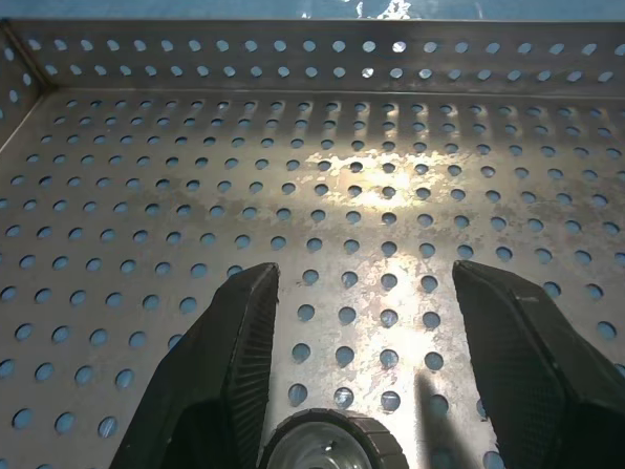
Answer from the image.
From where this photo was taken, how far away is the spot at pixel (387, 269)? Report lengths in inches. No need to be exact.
It's about 6 in away.
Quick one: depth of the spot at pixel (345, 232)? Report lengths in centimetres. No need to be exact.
About 17 cm from the camera.
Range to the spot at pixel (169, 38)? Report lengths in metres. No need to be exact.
Roughly 0.21 m from the viewpoint.
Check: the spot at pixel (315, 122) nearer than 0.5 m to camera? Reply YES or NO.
YES
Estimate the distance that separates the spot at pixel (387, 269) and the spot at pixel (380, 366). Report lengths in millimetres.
My estimate is 40 mm.
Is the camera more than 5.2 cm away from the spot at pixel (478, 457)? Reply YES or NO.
YES
